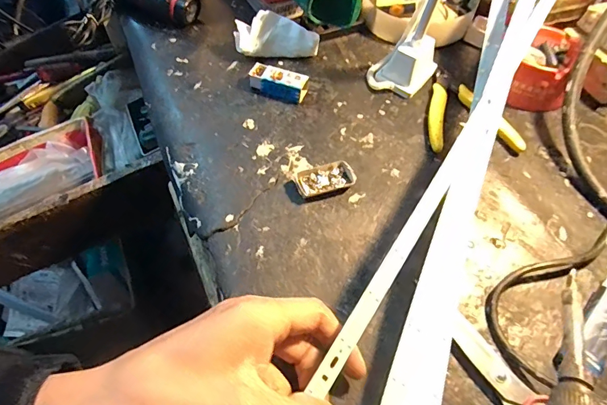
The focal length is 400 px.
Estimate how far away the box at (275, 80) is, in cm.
42.7
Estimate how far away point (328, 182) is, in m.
0.351
